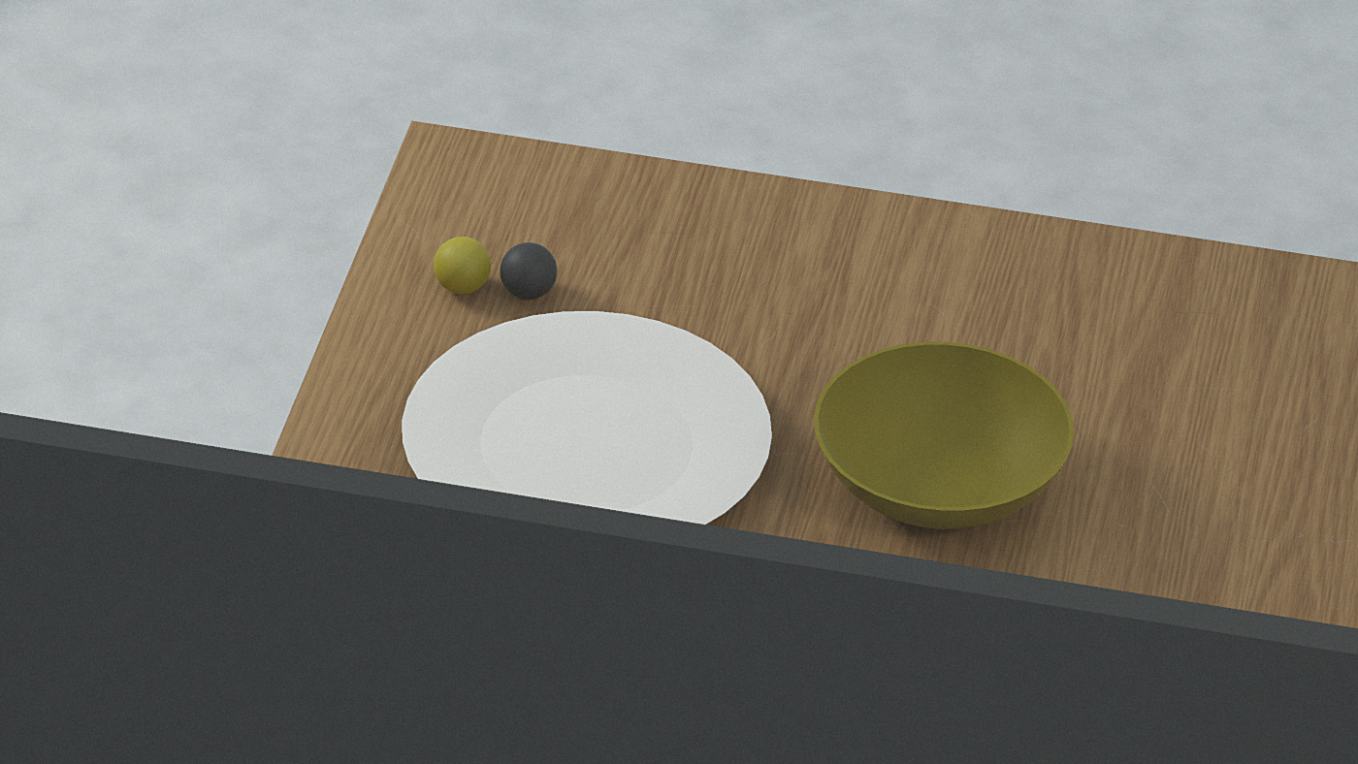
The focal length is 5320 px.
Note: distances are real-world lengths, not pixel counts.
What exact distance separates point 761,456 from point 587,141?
53.47 inches

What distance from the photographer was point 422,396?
358.2 centimetres

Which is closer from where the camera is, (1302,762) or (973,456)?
(1302,762)

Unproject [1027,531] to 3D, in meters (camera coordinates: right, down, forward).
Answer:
(0.231, 0.099, 3.516)

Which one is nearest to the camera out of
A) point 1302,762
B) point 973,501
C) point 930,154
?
point 1302,762

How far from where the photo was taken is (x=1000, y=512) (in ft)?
11.378

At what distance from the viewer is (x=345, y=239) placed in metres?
4.746

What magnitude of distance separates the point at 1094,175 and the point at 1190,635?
209.4 centimetres

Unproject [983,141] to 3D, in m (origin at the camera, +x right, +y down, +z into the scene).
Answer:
(0.279, -0.221, 4.881)

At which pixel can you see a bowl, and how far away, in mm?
[943,433], 3582 mm

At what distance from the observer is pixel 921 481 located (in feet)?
11.636

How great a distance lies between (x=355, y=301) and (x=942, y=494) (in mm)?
445

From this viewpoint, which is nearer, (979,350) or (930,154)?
(979,350)

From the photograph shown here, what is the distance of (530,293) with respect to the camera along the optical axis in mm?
3670

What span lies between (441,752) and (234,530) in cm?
18.2

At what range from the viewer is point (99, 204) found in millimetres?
4777

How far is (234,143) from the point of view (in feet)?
15.910

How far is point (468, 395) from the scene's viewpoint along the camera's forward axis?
3.594 metres
